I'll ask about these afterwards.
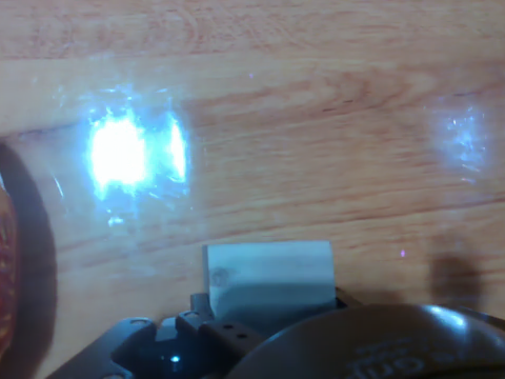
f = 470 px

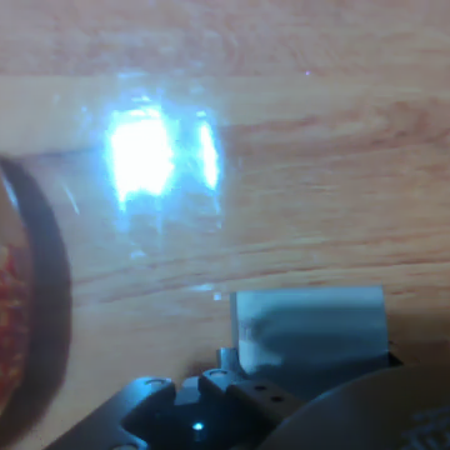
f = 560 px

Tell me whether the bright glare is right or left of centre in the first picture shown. left
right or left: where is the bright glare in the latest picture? left
